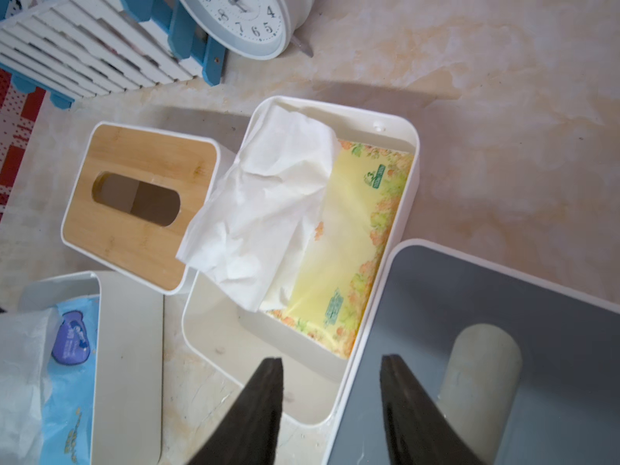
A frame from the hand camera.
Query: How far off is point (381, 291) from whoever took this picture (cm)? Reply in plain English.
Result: Looks like 14.3 cm.
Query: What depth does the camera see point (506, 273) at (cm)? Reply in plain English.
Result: I'd estimate 11.7 cm.
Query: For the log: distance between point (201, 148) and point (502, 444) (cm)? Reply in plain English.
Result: They're about 25.7 cm apart.
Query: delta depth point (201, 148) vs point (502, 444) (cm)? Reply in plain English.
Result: Something like 10.6 cm.
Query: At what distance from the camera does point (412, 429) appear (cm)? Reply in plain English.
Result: Approximately 6.3 cm.
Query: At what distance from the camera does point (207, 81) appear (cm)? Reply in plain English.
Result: Its depth is about 28.1 cm.
